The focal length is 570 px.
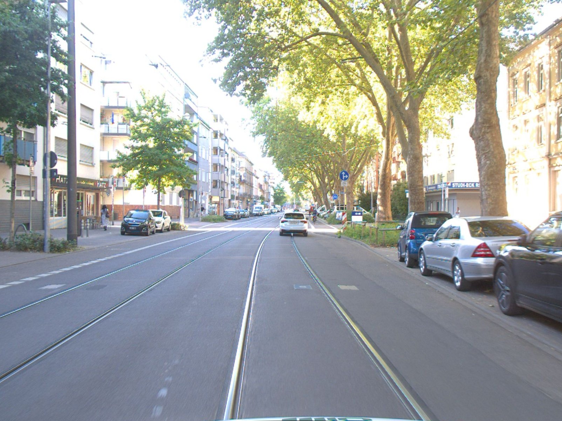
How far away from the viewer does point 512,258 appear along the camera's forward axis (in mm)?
8407

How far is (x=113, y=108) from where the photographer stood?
61527 millimetres

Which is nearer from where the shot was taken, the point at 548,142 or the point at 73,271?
the point at 73,271

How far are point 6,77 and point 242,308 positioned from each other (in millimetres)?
14336

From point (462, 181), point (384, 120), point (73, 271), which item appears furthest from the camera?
point (462, 181)

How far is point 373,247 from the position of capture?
24.8m

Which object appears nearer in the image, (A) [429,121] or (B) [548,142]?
(B) [548,142]

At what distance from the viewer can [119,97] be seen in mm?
62845

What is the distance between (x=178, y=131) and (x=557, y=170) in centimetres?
2817

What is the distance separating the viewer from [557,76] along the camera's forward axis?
35650 mm

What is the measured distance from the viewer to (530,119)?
131 feet

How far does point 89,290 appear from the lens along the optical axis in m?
11.0

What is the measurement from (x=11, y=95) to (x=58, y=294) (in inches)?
446

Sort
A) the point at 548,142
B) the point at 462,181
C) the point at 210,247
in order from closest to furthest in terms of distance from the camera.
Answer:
the point at 210,247 → the point at 548,142 → the point at 462,181

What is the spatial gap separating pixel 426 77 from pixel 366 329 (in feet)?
39.7

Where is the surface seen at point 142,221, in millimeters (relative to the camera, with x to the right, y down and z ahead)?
(-8175, 637, 33752)

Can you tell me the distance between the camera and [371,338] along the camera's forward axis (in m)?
6.83

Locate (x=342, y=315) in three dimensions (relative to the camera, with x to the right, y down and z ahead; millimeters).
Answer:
(921, 1489, 8433)

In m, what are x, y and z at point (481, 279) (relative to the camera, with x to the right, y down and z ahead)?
(4.03, 1.33, 11.31)

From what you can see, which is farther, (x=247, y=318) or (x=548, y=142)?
(x=548, y=142)

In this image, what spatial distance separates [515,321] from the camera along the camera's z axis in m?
8.08

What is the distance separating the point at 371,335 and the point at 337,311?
5.92 ft

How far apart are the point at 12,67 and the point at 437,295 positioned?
1749 cm
